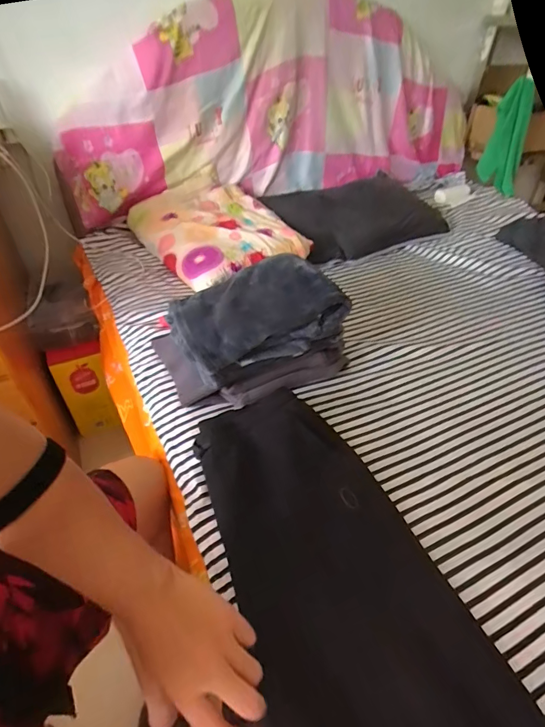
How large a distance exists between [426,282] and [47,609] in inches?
43.73

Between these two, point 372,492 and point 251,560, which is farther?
point 372,492

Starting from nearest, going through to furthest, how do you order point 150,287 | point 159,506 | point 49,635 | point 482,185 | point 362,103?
point 49,635 → point 159,506 → point 150,287 → point 362,103 → point 482,185

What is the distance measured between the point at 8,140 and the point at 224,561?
1.156 m

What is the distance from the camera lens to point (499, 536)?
565 millimetres

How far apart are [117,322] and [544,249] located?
1.154 metres

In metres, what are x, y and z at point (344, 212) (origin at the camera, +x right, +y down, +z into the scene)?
(0.240, -0.499, 1.314)

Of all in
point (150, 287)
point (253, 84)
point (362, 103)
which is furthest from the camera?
point (362, 103)

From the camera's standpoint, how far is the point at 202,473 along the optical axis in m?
0.632

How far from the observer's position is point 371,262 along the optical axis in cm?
121.4

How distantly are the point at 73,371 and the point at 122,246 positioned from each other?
1.261ft

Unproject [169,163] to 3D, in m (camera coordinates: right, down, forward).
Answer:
(-0.313, -0.608, 1.223)

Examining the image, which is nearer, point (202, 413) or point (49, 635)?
point (49, 635)

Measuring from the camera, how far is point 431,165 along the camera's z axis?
1628 millimetres

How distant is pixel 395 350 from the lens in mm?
925

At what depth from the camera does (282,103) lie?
1.272 meters

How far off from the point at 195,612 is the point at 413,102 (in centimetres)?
168.9

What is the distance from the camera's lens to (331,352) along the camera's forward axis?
832mm

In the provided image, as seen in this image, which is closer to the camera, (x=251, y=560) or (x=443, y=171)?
(x=251, y=560)

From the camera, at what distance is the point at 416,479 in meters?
0.639

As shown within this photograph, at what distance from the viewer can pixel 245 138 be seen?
50.69 inches

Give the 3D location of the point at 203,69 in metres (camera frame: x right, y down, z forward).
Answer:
(-0.199, -0.856, 1.170)

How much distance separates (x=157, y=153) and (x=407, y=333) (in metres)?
0.943
